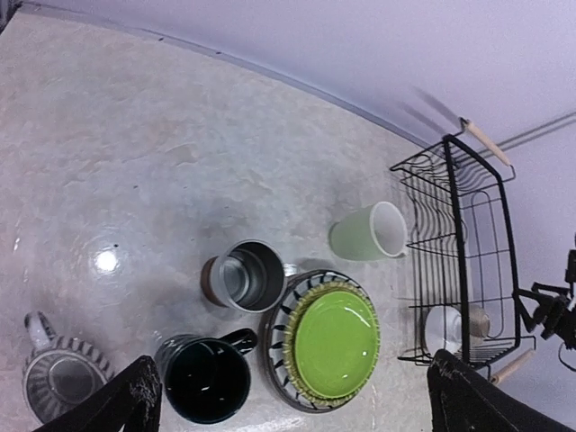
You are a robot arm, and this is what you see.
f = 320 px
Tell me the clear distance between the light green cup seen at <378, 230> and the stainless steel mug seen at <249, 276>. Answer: 13.7 centimetres
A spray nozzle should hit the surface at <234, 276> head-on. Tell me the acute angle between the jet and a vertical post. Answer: 7°
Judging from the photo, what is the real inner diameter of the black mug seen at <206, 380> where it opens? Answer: 8.0 centimetres
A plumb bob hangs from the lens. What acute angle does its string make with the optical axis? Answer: 37°
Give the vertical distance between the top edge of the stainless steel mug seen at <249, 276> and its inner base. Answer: 7.6 centimetres
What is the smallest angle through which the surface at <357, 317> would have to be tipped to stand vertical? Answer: 78°
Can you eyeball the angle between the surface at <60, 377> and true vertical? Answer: 84°
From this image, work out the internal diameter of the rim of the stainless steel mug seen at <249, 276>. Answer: 7.0 centimetres
